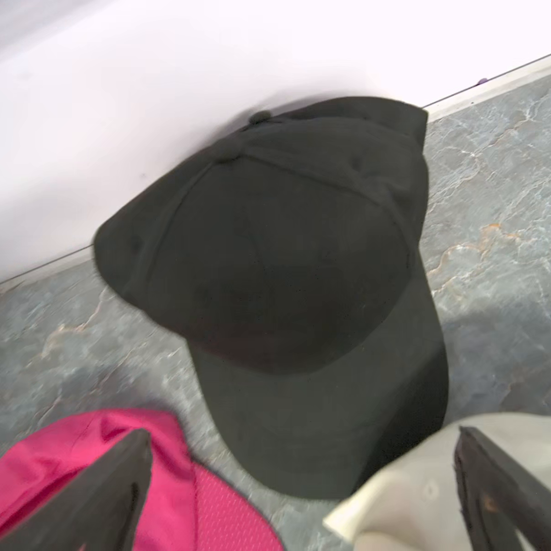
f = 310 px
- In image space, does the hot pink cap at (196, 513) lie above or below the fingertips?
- Below
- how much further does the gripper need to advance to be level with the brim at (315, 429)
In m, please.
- About 0.080 meters
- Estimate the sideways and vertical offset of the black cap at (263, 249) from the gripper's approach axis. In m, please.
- Left 0.016 meters; up 0.030 meters
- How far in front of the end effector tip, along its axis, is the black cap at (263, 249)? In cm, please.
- About 7.4 centimeters
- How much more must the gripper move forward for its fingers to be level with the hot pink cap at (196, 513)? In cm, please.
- About 6.9 centimeters
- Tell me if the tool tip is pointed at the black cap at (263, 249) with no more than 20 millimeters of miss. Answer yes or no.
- No
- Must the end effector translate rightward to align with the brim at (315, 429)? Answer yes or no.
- Yes
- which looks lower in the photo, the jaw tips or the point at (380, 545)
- The point at (380, 545)
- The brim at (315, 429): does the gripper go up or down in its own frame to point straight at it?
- Down
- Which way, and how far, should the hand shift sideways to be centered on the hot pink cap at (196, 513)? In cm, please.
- Left 7.6 centimeters
